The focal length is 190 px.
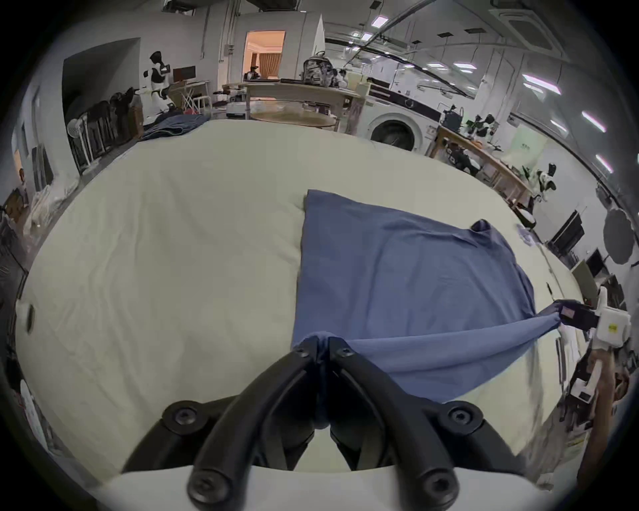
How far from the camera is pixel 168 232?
23.4 centimetres

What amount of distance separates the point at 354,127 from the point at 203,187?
1256 millimetres

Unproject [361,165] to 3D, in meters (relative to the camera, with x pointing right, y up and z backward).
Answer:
(0.121, 0.262, -0.501)

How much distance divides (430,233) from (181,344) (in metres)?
0.45

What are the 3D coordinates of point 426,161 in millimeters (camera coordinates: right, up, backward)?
(494, 441, -724)

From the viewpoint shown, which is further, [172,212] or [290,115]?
[290,115]

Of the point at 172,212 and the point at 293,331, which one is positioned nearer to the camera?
the point at 293,331

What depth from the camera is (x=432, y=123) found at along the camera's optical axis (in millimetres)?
999

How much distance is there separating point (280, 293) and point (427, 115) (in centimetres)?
151.7

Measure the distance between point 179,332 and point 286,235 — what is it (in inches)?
7.70

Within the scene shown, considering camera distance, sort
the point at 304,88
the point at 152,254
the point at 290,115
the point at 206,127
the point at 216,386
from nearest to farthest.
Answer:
the point at 216,386 → the point at 152,254 → the point at 206,127 → the point at 304,88 → the point at 290,115

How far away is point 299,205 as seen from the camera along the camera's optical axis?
327 mm

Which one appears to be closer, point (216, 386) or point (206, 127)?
point (216, 386)

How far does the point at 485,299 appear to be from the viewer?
280 millimetres

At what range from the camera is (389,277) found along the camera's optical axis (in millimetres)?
269

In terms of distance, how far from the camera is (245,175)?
0.36 m

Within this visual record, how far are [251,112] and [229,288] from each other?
1776mm

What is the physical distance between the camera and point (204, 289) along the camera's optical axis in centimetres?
20.1

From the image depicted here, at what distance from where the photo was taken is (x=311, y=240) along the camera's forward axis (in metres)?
0.28

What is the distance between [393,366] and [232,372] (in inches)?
6.32

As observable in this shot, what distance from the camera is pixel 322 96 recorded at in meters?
1.04

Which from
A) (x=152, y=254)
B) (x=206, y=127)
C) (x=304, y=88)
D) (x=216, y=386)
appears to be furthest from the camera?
(x=304, y=88)

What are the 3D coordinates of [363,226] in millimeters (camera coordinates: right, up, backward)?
(77, 53, -324)
